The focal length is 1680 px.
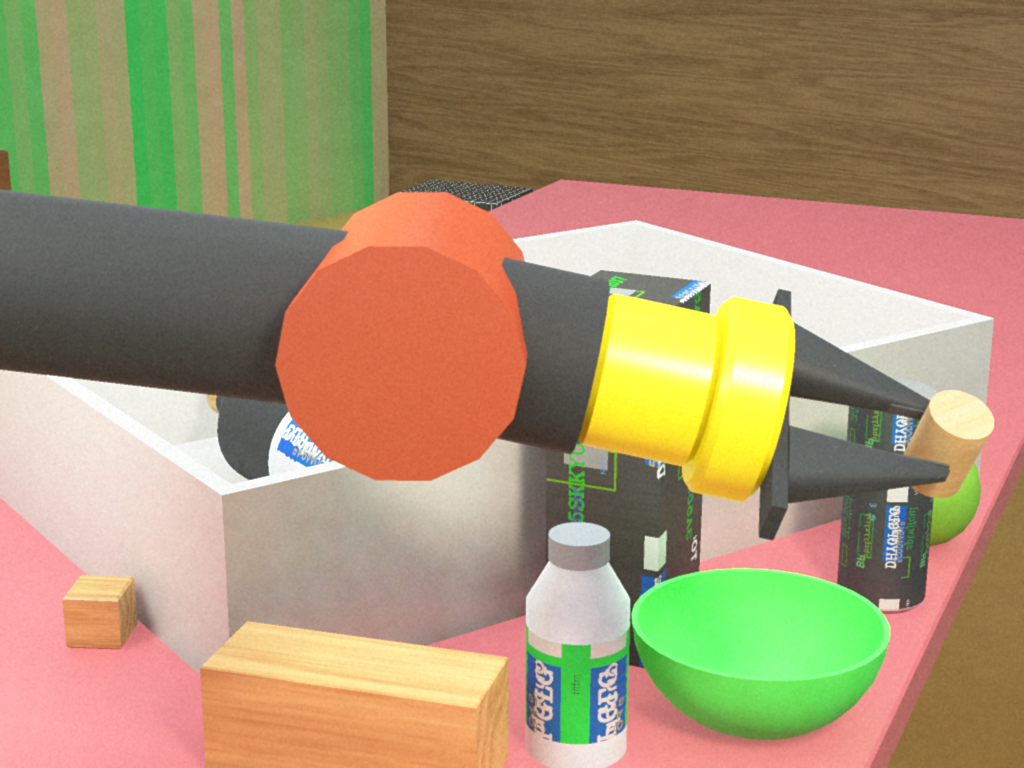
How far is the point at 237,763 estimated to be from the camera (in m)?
0.827

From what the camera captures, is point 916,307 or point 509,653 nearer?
point 509,653

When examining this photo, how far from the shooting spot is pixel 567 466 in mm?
922

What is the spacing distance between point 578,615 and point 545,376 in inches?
8.81

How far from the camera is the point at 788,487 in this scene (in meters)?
0.620

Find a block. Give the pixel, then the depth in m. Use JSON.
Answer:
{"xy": [350, 703], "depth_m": 0.798}

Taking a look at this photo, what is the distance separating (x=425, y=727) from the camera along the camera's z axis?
79.0 cm

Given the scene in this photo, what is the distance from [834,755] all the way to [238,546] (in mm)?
323

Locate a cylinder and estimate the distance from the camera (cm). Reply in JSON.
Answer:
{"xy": [951, 438], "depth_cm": 63.6}

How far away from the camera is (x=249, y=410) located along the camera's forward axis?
1.140m

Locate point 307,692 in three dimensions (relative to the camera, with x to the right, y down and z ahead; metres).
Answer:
(-0.098, 0.148, 0.803)

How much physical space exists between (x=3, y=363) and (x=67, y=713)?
312mm

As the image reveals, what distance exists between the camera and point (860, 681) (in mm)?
831

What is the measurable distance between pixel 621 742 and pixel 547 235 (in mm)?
675

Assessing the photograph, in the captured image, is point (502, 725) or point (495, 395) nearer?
point (495, 395)

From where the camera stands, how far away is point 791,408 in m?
1.092

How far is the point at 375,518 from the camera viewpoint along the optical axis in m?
0.921

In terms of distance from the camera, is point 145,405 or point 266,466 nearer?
point 266,466

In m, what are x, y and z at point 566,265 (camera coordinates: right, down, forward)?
(0.047, -0.103, 1.455)
